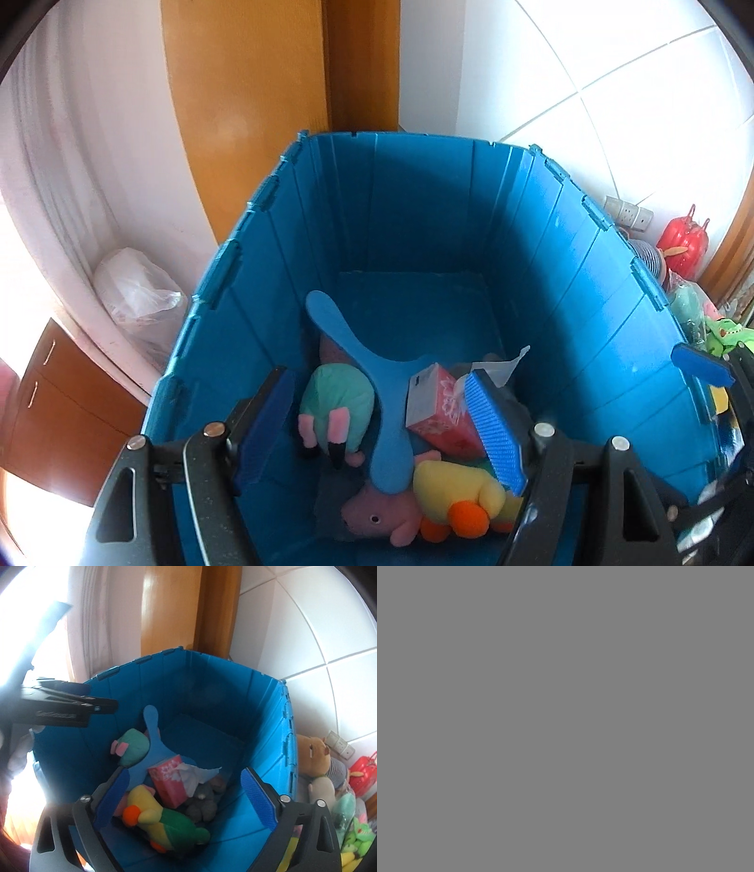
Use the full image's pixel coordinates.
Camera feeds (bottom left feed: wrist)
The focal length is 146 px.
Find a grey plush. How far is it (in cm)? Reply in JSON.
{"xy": [203, 800], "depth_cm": 34.1}
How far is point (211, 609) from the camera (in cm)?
41.1
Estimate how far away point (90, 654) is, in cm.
86.8
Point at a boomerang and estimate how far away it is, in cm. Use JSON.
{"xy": [153, 744], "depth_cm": 39.6}
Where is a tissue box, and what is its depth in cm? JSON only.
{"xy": [169, 778], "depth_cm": 31.9}
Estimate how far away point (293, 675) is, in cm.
46.8
